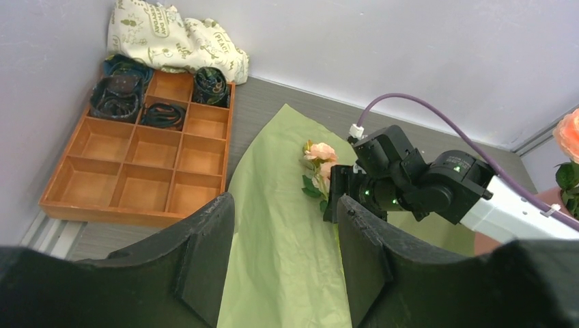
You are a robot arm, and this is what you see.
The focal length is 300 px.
the peach bloom at (565, 132) along-axis offset from the jaw tips - 15cm
the peach bloom at (565, 132) left or right of hand - Right
